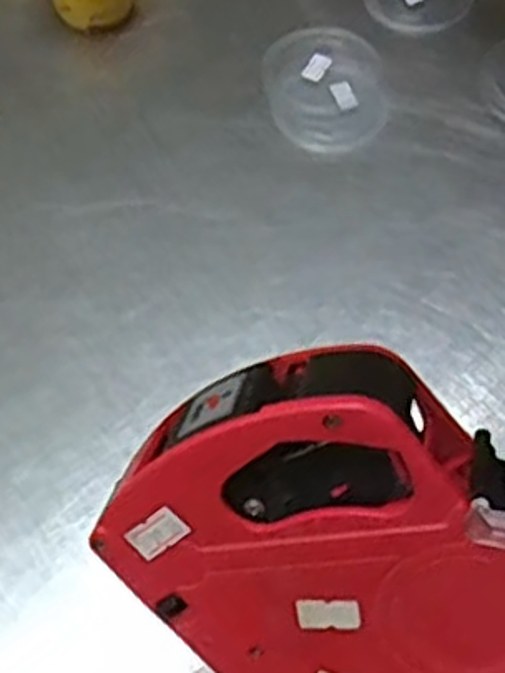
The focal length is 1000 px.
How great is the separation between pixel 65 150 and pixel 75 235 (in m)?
0.070

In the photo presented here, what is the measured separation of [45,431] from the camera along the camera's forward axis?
0.527 metres

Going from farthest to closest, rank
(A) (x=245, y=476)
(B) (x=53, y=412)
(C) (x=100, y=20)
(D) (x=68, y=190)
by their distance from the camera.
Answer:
(C) (x=100, y=20) > (D) (x=68, y=190) > (B) (x=53, y=412) > (A) (x=245, y=476)

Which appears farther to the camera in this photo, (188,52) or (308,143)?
(188,52)

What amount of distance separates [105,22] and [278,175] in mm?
174

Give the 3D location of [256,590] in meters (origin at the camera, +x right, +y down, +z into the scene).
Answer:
(0.001, 0.084, 0.329)

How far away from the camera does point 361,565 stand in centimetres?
31.7

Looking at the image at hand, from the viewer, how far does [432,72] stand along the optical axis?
65.5 centimetres

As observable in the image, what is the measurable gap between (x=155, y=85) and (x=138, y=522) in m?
0.408

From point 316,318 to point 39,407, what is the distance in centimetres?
15.7

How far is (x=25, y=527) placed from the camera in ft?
1.630

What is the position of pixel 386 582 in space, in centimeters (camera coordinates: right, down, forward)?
(4.3, 8.0, 31.8)

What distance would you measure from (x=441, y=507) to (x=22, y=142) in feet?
1.407

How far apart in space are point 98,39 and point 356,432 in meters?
0.484

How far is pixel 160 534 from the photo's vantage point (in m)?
0.327

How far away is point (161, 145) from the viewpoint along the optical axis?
0.633m

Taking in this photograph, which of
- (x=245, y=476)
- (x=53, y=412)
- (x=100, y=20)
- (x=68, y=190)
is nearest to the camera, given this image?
(x=245, y=476)

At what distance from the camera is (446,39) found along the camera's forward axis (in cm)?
67.5

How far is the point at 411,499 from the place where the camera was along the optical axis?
302mm

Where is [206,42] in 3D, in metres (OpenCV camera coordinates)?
(-0.031, -0.199, 0.694)

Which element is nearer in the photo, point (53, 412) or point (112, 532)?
point (112, 532)

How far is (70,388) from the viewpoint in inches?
21.28
